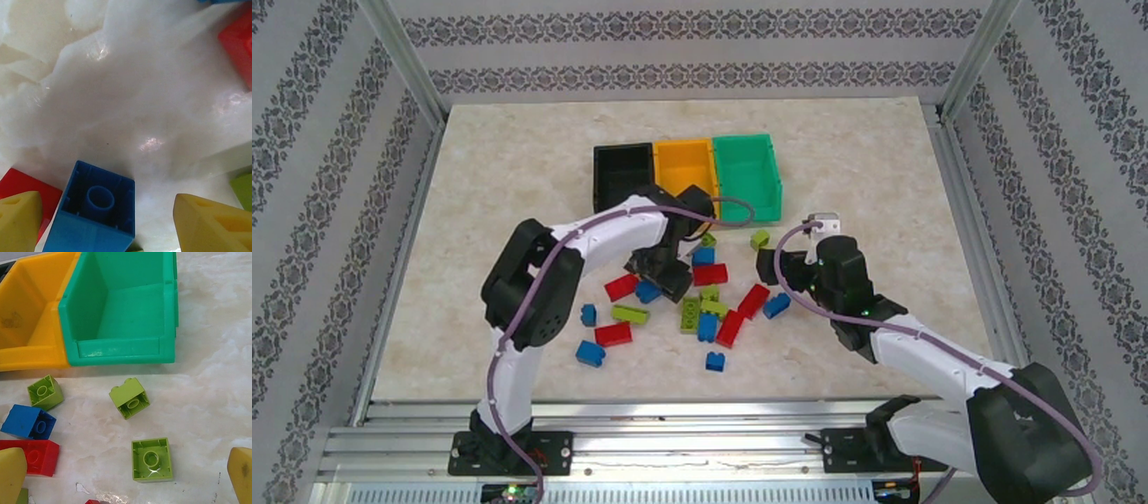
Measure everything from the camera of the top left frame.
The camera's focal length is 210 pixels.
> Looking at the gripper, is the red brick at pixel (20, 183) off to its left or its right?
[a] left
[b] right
a
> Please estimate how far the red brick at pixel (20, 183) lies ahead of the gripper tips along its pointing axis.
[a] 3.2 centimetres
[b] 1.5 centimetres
b
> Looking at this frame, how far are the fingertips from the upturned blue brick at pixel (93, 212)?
1.0 centimetres.
